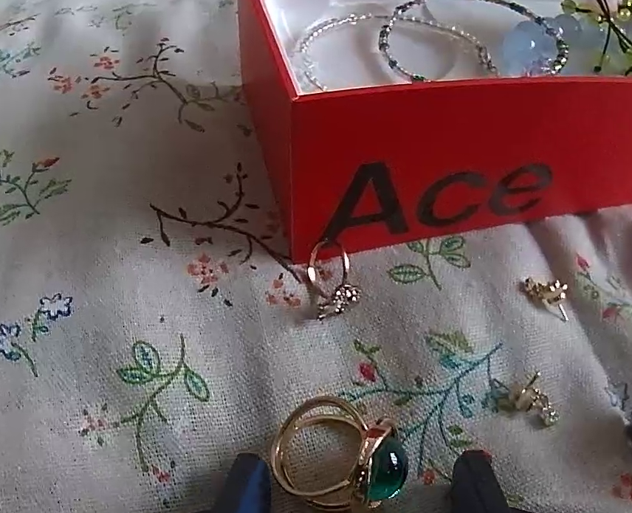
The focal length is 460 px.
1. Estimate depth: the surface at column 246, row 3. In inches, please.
6.0
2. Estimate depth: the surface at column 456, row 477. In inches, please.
4.1
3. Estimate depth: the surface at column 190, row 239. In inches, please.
5.9
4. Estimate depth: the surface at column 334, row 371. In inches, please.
5.2
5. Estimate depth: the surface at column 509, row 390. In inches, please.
5.1
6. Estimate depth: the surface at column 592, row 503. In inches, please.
4.3
